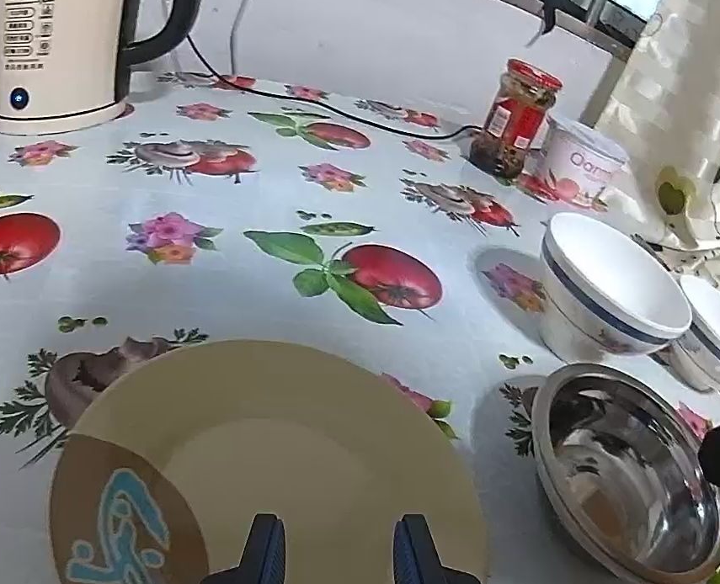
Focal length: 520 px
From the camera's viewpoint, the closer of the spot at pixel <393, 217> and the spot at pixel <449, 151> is the spot at pixel <393, 217>.
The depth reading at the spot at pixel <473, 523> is 6.8 inches.
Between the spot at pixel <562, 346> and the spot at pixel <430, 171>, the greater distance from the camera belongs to the spot at pixel <430, 171>.
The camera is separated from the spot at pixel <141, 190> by 13.5 inches.
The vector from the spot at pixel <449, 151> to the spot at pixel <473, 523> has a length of 19.8 inches.
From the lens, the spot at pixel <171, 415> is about 6.9 inches away.
